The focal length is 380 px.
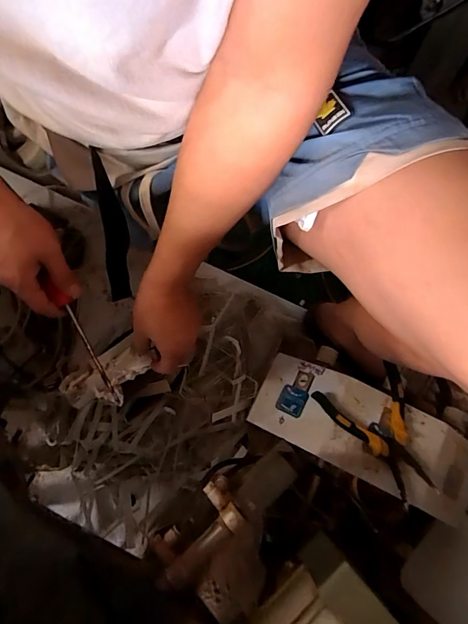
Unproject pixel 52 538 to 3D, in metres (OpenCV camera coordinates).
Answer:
(-0.159, 0.198, 0.331)

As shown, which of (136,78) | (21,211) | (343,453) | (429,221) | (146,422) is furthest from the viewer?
(146,422)

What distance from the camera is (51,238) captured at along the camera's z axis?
0.413 metres

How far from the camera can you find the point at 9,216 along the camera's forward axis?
378 millimetres

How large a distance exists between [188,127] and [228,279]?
0.414m

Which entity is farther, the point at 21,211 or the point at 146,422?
the point at 146,422

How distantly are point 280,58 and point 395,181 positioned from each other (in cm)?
10.7

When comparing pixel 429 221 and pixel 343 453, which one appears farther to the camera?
pixel 343 453

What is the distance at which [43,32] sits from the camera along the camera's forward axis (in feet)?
0.735

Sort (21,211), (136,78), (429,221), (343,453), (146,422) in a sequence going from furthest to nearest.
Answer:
(146,422), (343,453), (21,211), (136,78), (429,221)

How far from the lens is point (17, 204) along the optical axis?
384 millimetres

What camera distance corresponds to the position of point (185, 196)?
33.9 centimetres

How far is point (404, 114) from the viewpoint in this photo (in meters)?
0.269

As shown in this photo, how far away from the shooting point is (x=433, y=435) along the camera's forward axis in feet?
1.725

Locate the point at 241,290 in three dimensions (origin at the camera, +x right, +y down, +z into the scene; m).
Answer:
(0.013, -0.040, 0.718)

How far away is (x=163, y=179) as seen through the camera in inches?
15.87

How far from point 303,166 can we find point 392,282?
12.1 centimetres

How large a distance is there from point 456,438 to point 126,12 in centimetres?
60.4

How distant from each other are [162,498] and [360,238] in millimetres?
544

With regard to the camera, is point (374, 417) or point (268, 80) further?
point (374, 417)

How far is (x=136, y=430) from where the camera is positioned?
0.591 metres

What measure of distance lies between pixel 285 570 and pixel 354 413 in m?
0.290

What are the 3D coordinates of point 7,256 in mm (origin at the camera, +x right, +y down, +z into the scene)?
(-231, -57, 385)
